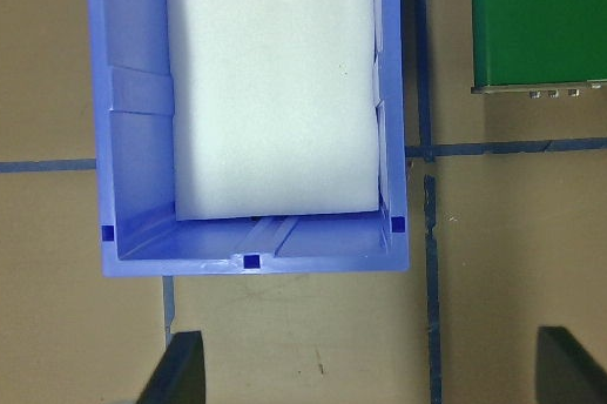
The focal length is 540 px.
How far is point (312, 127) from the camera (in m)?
0.451
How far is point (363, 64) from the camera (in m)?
0.447
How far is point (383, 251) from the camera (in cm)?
35.1
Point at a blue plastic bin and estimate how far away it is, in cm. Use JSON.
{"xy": [144, 242], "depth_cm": 39.5}
